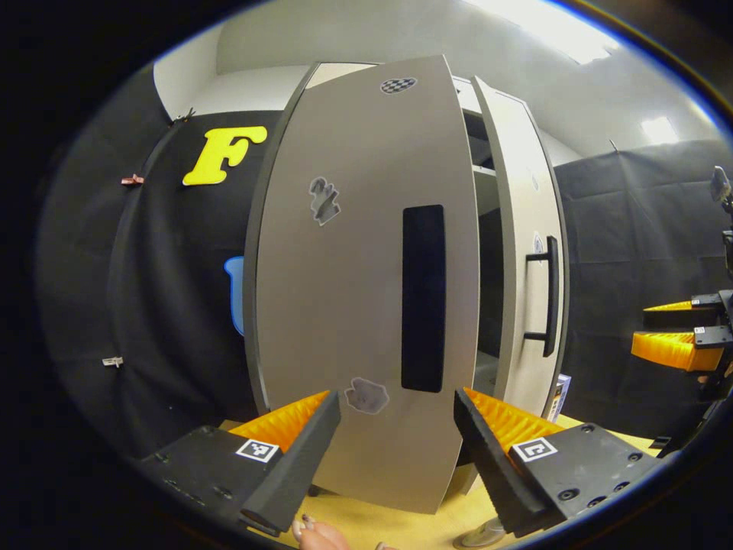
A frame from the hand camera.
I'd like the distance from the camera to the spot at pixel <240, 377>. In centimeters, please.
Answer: 69.4 centimeters
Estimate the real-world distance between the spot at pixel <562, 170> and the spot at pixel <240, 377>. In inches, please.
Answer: 79.2 inches
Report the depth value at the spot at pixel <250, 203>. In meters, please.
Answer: 0.746 meters
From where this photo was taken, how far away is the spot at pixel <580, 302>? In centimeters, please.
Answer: 89.8 centimeters
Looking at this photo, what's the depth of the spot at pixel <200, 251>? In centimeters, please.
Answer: 68.5 centimeters
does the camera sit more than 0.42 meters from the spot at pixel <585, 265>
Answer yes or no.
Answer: Yes
